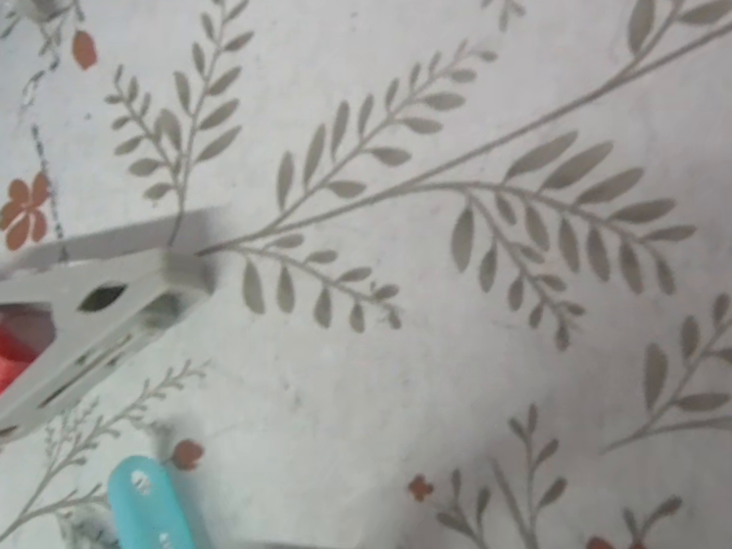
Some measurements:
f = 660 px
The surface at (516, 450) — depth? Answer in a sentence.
The range from the camera to the surface at (516, 450) is 10.3 cm.
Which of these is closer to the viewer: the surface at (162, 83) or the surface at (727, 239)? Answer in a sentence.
Depth-wise, of the surface at (162, 83) and the surface at (727, 239), the nearer is the surface at (727, 239).
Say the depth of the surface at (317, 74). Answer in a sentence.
The image puts the surface at (317, 74) at a depth of 13.2 cm.
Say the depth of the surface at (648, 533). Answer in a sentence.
The z-distance from the camera to the surface at (648, 533) is 9.2 cm.
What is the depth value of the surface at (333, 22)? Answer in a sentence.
From the lens, the surface at (333, 22) is about 13.3 cm away.
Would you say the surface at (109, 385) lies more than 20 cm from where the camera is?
No
